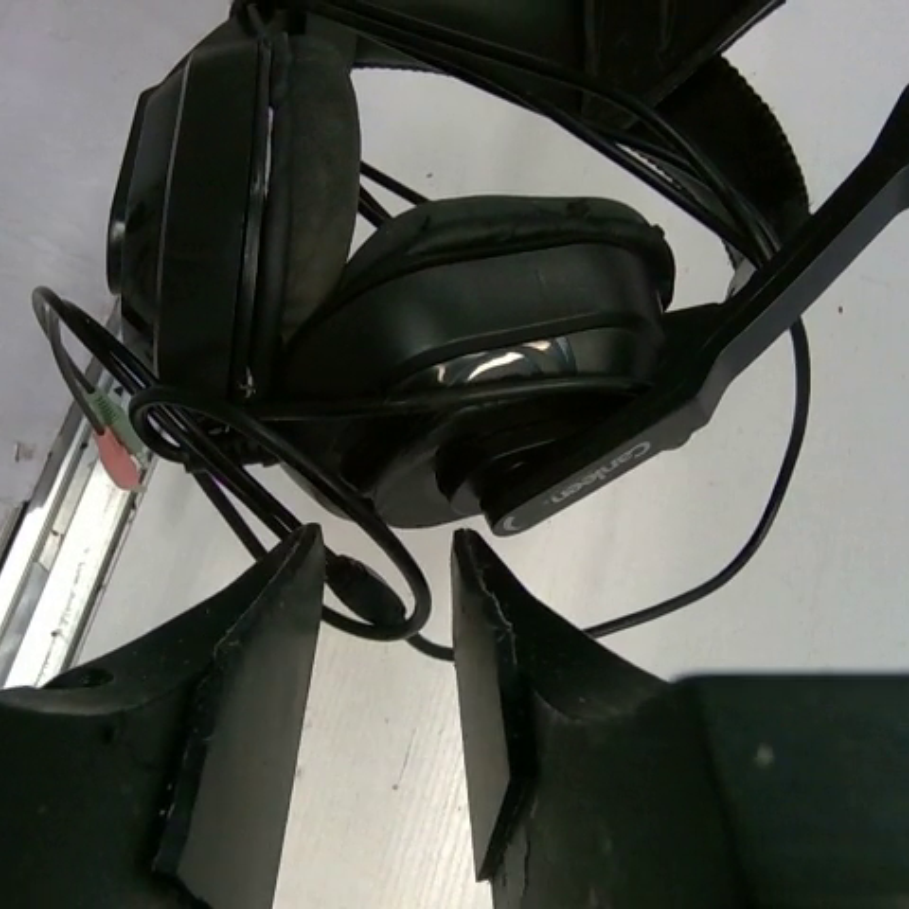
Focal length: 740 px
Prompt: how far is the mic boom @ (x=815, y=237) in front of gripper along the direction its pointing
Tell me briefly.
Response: Still 0.037 metres.

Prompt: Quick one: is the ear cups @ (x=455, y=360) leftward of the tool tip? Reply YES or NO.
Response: NO

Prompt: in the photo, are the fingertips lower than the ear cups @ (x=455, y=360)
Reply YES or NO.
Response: YES.

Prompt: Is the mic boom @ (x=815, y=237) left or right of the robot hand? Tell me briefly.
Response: Right, no doubt.

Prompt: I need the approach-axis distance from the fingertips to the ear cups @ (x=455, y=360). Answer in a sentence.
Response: The ear cups @ (x=455, y=360) are 0.016 metres ahead.

